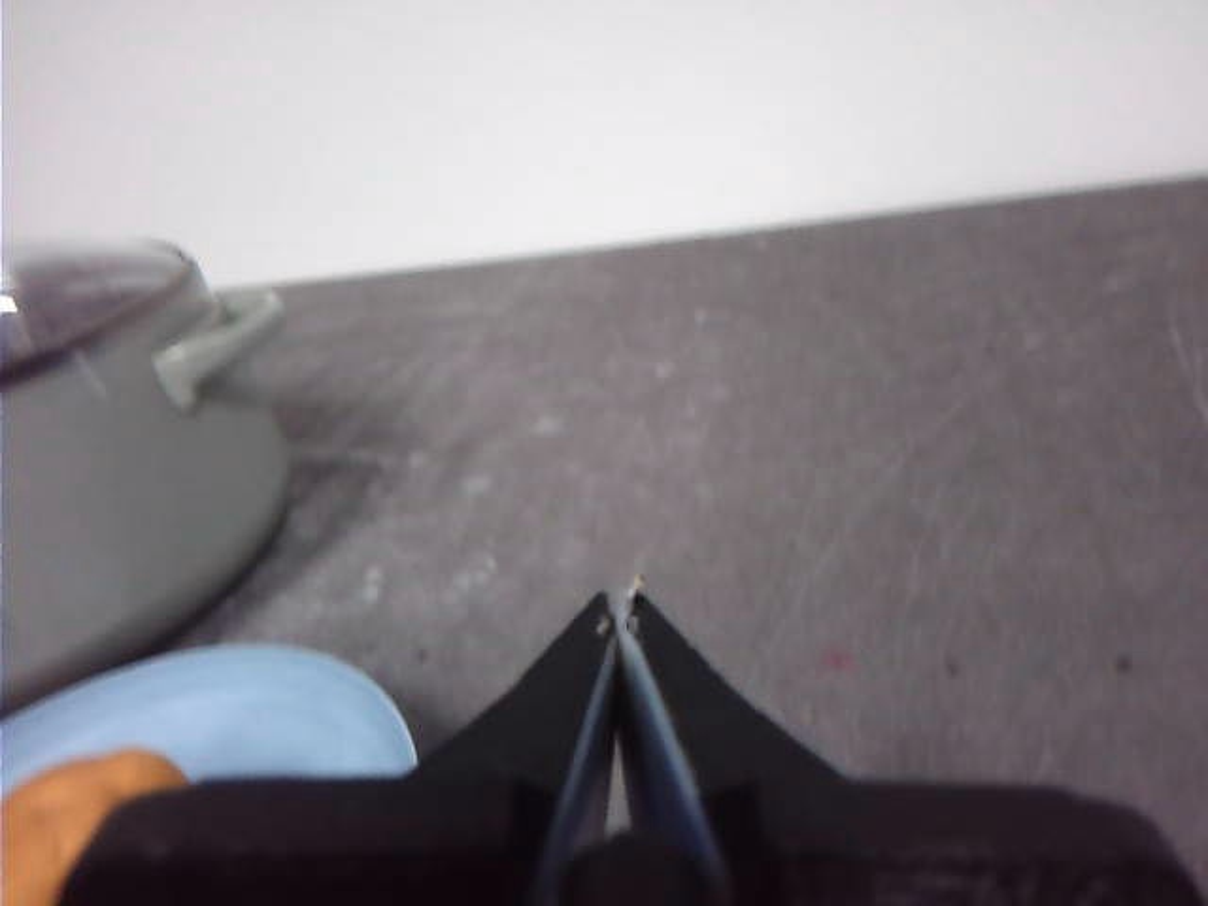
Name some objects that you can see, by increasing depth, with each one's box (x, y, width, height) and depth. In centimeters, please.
- orange food item: [0, 749, 187, 157], 21.9 cm
- blue plate: [0, 646, 417, 147], 31.7 cm
- gray pot: [0, 243, 287, 467], 33.1 cm

